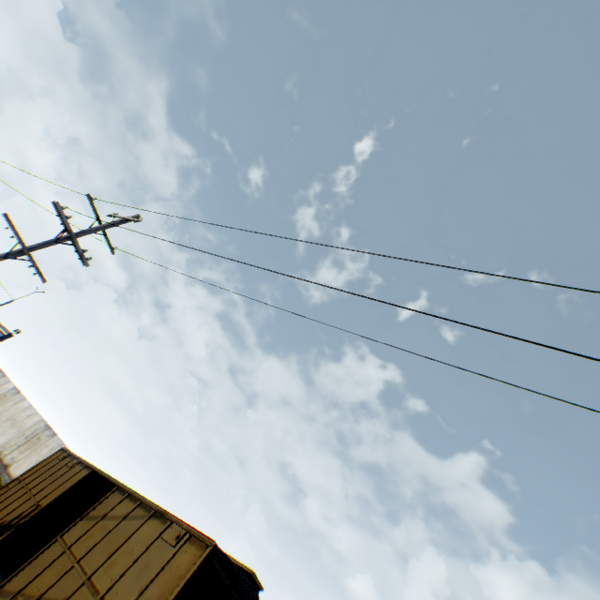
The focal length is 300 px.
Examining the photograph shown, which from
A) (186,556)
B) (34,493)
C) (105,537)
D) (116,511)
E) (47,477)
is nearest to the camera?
(186,556)

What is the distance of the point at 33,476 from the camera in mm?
12391

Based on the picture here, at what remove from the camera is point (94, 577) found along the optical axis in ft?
20.4

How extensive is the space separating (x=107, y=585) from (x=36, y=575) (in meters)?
2.57

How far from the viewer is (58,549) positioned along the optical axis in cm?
748

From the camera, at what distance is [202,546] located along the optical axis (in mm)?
5887

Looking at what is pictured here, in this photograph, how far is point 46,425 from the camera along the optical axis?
21938mm

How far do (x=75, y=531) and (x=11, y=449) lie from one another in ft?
62.3

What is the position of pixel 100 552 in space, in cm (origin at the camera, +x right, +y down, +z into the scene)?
(-453, 574, 682)

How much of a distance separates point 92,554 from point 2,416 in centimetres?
2429

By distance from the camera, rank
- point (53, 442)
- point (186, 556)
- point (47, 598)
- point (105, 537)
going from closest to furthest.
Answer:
point (186, 556) < point (47, 598) < point (105, 537) < point (53, 442)

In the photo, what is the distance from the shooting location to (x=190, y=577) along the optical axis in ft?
17.6

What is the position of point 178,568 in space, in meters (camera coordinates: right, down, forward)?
(-2.28, 5.04, 5.63)

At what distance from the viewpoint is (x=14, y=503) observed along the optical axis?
424 inches

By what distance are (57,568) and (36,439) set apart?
19.4 meters

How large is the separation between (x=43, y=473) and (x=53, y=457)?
136 cm

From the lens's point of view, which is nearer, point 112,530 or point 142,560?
point 142,560

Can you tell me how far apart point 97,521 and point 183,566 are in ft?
12.8

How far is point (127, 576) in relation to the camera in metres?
5.93

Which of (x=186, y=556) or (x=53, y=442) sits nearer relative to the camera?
(x=186, y=556)

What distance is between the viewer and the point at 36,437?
21.1 m

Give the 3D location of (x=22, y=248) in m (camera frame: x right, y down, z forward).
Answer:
(-8.82, -1.63, 9.55)
